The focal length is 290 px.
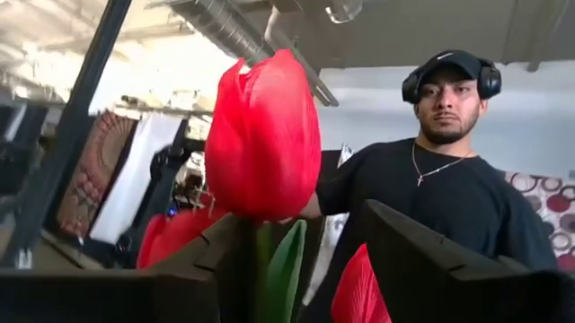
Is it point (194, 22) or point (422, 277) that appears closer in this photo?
point (422, 277)

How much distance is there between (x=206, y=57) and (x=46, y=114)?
2113 mm

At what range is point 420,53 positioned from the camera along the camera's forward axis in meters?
3.133

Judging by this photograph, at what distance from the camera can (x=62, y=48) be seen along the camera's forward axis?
12.662 feet

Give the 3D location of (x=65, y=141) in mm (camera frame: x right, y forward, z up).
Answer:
(-504, 647, 51)

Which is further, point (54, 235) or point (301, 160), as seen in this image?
point (54, 235)

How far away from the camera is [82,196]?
3.166m

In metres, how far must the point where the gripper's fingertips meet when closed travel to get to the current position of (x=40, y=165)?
0.750

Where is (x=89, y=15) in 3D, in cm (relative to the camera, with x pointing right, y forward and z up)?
(-269.3, 387.6, 200.3)

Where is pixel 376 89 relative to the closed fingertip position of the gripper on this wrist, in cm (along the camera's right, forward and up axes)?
(99.8, 323.6, 88.3)

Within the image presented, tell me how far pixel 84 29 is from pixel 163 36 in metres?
1.123

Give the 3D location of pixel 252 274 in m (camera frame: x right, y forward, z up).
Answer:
(-0.011, 0.087, -0.033)

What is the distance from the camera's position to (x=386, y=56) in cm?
328.2

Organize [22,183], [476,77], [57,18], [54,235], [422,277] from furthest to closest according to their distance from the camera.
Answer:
[57,18] > [54,235] > [22,183] > [476,77] > [422,277]

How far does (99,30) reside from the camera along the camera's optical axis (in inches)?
27.86

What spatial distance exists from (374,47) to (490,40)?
1.094 meters

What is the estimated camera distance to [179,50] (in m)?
4.025

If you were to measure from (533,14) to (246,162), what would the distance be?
11.171ft

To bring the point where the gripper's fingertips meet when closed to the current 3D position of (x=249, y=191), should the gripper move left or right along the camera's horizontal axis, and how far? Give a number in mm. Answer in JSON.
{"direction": "left", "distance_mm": 22}

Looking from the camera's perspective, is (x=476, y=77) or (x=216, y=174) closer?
(x=216, y=174)

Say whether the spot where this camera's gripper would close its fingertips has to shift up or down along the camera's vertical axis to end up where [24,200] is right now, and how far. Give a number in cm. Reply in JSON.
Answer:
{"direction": "down", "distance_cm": 5.8}

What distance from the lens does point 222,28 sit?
2874 millimetres

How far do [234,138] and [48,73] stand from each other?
5009mm

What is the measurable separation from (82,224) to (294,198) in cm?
372.0

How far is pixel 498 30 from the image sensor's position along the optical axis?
8.747ft

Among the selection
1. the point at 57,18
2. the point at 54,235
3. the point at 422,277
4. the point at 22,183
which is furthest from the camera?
the point at 57,18

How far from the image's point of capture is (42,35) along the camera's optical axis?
12.189ft
